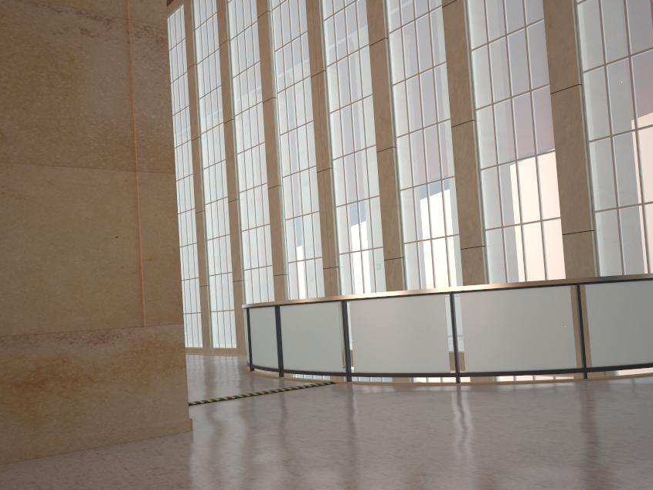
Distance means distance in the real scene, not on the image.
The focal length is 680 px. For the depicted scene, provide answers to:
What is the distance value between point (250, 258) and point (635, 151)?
1708 cm

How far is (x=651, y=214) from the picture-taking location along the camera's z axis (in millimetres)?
15059

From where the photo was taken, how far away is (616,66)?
621 inches

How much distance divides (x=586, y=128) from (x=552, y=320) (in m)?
6.44

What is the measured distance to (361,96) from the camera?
2311 centimetres

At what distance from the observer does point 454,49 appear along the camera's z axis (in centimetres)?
1957

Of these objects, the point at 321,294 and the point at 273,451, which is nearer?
the point at 273,451

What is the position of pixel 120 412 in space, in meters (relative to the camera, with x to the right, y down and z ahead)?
(-2.62, 2.13, 8.66)

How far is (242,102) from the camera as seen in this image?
96.7ft

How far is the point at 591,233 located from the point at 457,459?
11.0m

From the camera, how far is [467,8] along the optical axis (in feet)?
63.4

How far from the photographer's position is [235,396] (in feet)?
40.9

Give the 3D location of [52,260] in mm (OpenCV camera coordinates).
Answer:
(-3365, 197, 8420)

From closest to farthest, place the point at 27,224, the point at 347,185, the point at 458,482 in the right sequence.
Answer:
1. the point at 458,482
2. the point at 27,224
3. the point at 347,185

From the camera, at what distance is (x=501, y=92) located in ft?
60.4

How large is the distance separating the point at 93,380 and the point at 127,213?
7.19 feet

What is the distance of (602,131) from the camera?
1603 centimetres

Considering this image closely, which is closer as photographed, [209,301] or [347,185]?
[347,185]

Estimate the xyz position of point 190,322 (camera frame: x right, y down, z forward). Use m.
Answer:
(-6.69, 3.83, 33.60)

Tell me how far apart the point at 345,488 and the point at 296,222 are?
20.7 m

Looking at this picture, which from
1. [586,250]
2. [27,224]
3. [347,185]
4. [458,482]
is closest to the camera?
[458,482]

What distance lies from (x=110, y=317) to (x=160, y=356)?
0.84 metres

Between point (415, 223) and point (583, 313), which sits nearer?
point (583, 313)
